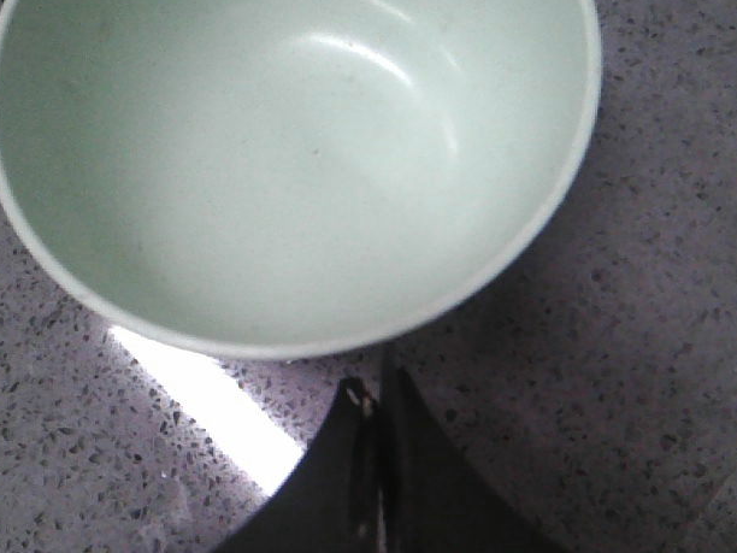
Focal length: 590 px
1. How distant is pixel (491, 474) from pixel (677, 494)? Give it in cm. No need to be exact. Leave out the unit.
4
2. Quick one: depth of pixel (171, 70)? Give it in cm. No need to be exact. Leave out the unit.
17
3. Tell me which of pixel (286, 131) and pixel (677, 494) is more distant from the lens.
pixel (286, 131)
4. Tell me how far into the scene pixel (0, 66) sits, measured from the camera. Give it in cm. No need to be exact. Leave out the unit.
13
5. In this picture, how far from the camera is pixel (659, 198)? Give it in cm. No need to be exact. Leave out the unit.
17
